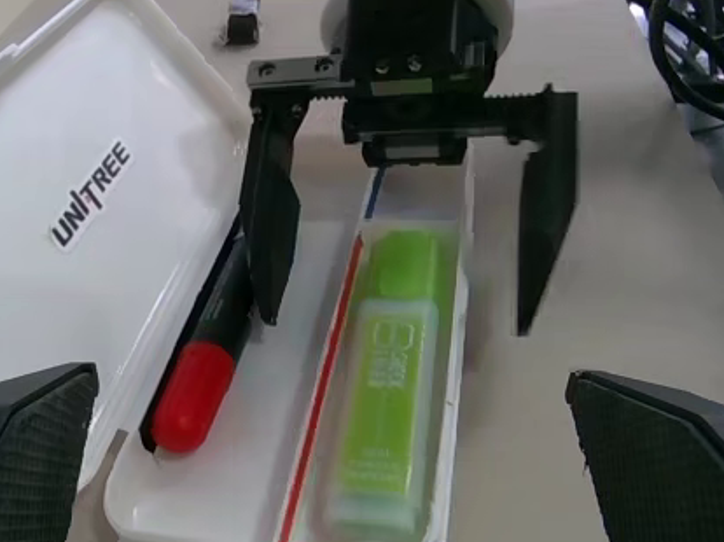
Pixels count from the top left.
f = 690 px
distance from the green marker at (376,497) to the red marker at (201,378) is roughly 6.3 centimeters
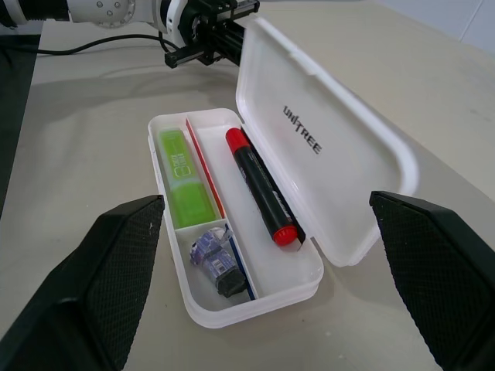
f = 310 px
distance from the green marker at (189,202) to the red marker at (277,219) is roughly 6.6 centimeters
